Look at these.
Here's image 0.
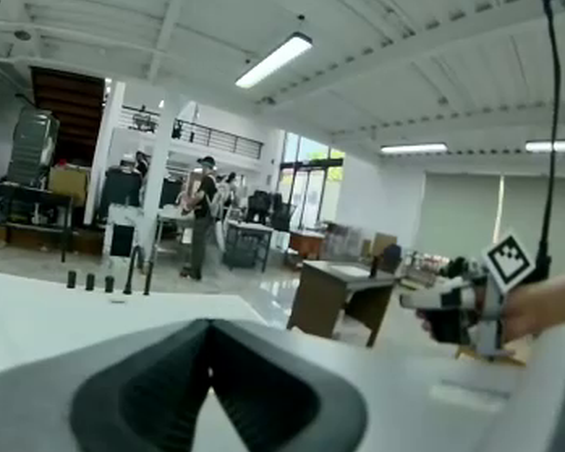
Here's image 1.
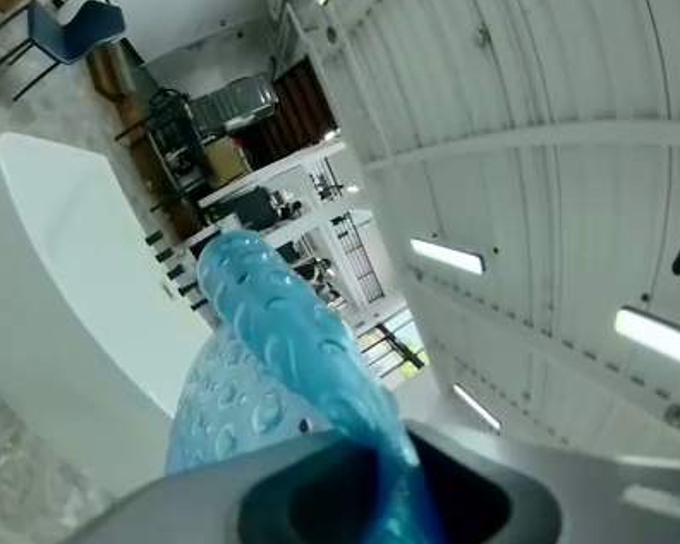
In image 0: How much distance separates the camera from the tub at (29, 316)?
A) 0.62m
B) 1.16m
A
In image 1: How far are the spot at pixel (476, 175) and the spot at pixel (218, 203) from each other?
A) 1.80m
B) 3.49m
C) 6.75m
B
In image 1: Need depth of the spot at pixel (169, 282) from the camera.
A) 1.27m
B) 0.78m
A
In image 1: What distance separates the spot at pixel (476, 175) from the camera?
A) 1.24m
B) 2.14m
B
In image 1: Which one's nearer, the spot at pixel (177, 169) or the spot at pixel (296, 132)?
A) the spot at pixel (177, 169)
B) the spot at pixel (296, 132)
A
